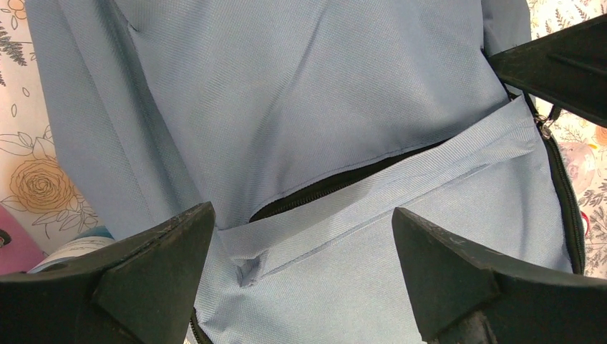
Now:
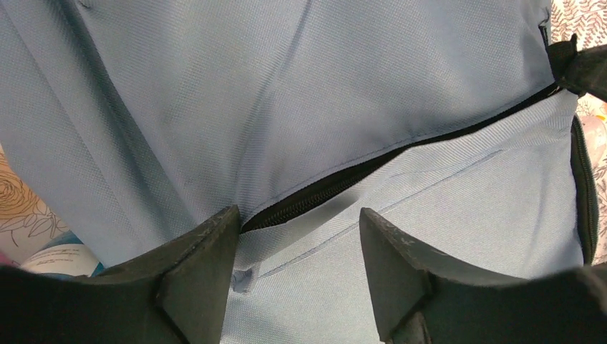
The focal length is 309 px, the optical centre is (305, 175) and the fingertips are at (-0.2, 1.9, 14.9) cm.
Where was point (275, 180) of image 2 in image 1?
[282, 179]
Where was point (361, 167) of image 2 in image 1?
[358, 172]
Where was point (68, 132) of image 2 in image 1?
[108, 132]
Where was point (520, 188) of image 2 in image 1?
[505, 202]
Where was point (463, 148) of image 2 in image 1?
[446, 154]
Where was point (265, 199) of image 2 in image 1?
[272, 194]
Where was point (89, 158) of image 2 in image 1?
[122, 154]
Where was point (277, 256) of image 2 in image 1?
[282, 252]
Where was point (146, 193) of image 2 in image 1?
[167, 185]
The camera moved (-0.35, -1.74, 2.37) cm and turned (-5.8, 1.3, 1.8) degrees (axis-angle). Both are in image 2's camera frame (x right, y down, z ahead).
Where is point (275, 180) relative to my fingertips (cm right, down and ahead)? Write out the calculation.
In image 1: (282, 179)
Lens distortion: small
With the camera's turn undone = (282, 179) rotated by (5.8, -1.3, -1.8) degrees = (274, 148)
Parallax in y = 148 − 180 = -32 px
Pixels from centre = 148 − 175 = -27 px
Depth = (focal length × move down − pixels from centre × move ahead) ÷ parallax = (309 × (-1.74) − (-27) × 2.37) ÷ (-32) = (-537.66 − (-63.99)) ÷ (-32) = -473.67 ÷ (-32) = 14.8 cm
Right of the camera = (x − centre x) × depth ÷ focal length = (275 − 305) × 14.8 ÷ 309 = -1.4 cm
Down from the camera = (y − centre y) × depth ÷ focal length = (180 − 175) × 14.8 ÷ 309 = 0.2 cm
Offset = (right, down, depth) − fingertips = (-1.4, 0.2, 14.8) − (-0.2, 1.9, 14.9) = (-1.2, -1.7, -0.1) cm
Is that point where the fingertips would close? maybe
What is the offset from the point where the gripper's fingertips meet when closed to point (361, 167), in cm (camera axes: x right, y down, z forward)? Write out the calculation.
In image 1: (358, 172)
Lens distortion: small
With the camera's turn undone = (358, 172) rotated by (5.8, -1.3, -1.8) degrees = (351, 139)
Parallax in y = 139 − 167 = -28 px
Pixels from centre = 139 − 175 = -36 px
Depth = (focal length × move down − pixels from centre × move ahead) ÷ parallax = (309 × (-1.74) − (-36) × 2.37) ÷ (-28) = (-537.66 − (-85.32)) ÷ (-28) = -452.34 ÷ (-28) = 16.2 cm
Right of the camera = (x − centre x) × depth ÷ focal length = (361 − 305) × 16.2 ÷ 309 = 2.9 cm
Down from the camera = (y − centre y) × depth ÷ focal length = (167 − 175) × 16.2 ÷ 309 = -0.4 cm
Offset = (right, down, depth) − fingertips = (2.9, -0.4, 16.2) − (-0.2, 1.9, 14.9) = (3.1, -2.3, 1.3) cm
Is that point where the fingertips would close? no
